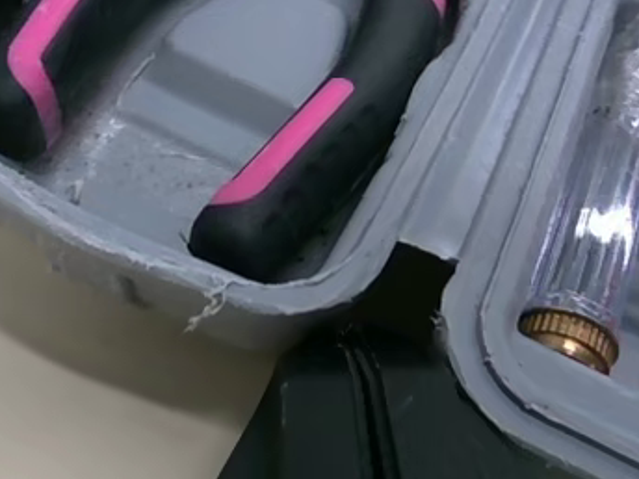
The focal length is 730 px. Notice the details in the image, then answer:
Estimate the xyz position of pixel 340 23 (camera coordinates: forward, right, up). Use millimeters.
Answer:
(122, 3, 35)

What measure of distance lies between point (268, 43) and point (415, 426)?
72mm

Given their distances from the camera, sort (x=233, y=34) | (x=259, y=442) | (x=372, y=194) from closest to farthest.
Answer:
(x=259, y=442), (x=372, y=194), (x=233, y=34)

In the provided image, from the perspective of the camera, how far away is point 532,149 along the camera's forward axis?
0.10 meters

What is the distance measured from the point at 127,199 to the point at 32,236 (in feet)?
0.06

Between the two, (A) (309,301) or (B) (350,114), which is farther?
(B) (350,114)

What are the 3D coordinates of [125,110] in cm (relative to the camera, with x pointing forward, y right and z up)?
(10.9, -2.9, 1.9)

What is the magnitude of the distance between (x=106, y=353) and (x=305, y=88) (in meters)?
0.05

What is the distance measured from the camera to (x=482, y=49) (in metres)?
0.11

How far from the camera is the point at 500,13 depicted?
118mm

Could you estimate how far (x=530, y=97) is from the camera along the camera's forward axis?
10.8 centimetres

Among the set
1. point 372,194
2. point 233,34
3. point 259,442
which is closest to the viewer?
point 259,442

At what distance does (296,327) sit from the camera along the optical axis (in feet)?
0.27

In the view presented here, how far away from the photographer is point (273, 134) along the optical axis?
0.327 feet

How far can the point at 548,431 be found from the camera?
76 millimetres

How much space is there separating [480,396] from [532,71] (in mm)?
57

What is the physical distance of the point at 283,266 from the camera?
0.309ft

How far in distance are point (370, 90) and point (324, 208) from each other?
19 mm

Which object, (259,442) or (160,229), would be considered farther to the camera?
(160,229)

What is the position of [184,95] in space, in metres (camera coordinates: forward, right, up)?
(0.111, -0.021, 0.022)

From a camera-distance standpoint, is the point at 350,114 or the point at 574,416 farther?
the point at 350,114

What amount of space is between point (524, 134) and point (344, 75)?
2.6cm

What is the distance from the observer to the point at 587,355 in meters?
0.09
